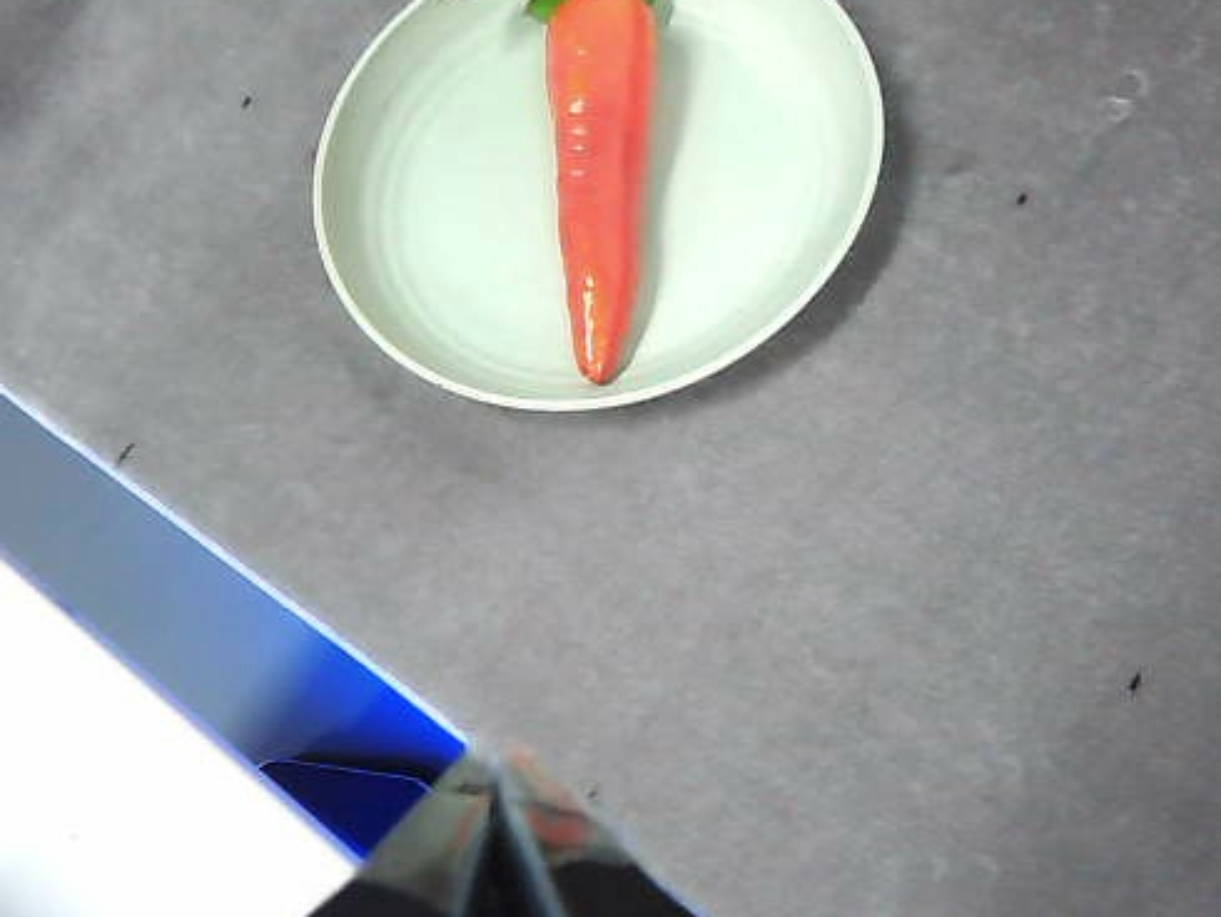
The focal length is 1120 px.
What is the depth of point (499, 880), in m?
0.12
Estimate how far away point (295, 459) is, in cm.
40.8
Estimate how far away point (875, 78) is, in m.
0.37
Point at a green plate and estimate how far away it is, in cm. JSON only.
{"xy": [781, 163], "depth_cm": 39.8}
